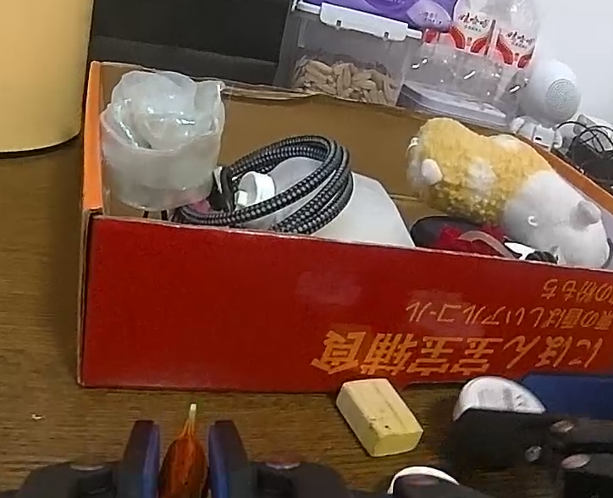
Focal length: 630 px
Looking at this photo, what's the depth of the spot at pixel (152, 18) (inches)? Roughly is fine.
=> It's 20 in away.
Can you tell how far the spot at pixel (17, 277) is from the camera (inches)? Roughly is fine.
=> I'd estimate 10 in.
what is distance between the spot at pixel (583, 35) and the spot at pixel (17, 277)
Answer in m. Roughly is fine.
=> I'd say 0.75 m.
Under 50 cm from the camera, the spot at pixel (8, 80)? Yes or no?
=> Yes
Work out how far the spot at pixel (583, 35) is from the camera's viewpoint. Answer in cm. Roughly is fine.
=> That's 74 cm.
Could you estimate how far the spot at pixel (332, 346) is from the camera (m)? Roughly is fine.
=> It's 0.23 m away.
